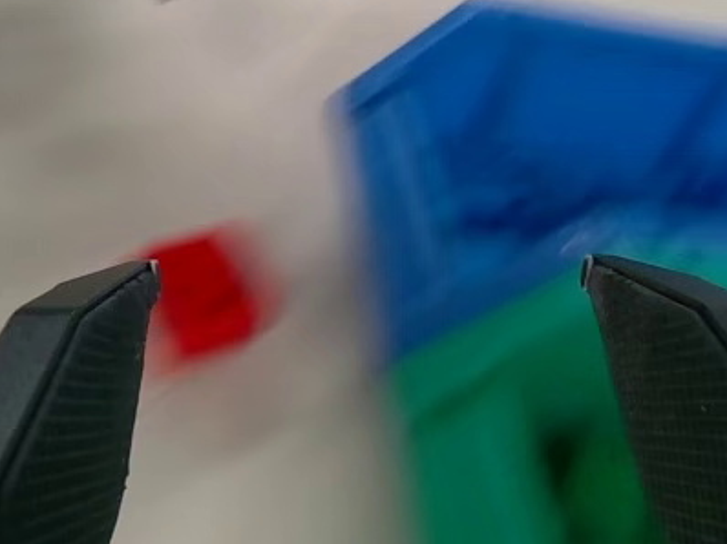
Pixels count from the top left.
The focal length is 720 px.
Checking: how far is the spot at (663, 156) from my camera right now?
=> 30.0 centimetres
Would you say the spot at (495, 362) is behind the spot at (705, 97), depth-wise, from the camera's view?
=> no
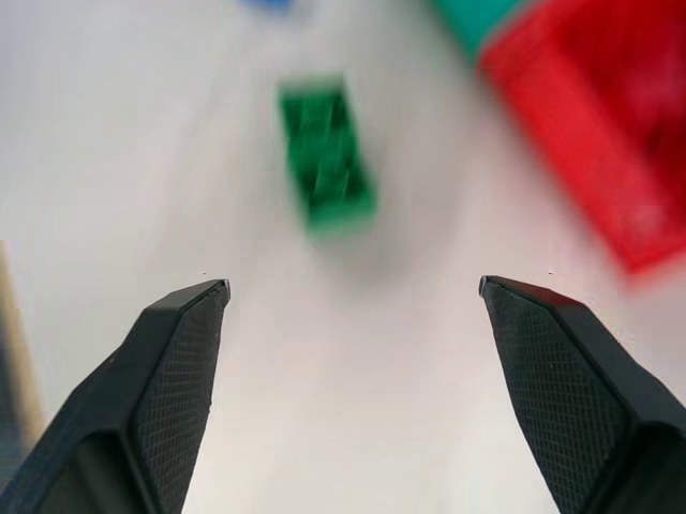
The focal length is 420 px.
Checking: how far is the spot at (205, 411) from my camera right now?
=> 8.4 centimetres
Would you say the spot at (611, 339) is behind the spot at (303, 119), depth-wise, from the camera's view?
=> no
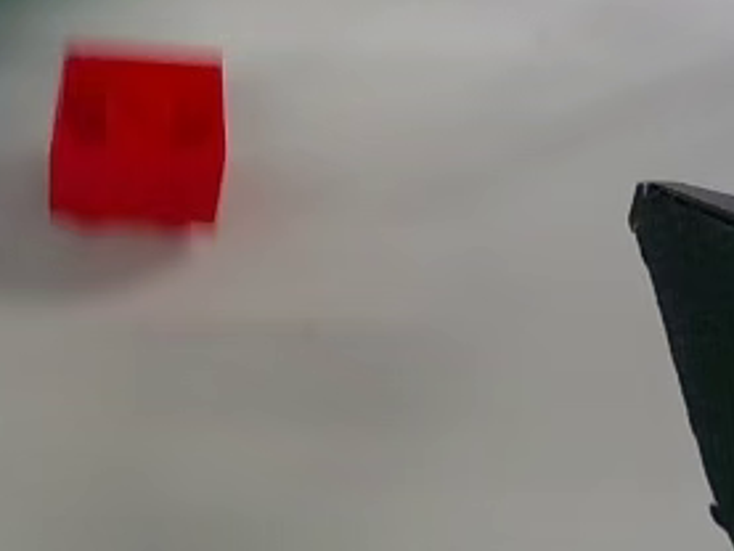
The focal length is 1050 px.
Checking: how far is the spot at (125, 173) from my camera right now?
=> 17.9 centimetres
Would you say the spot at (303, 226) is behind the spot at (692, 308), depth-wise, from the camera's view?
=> yes
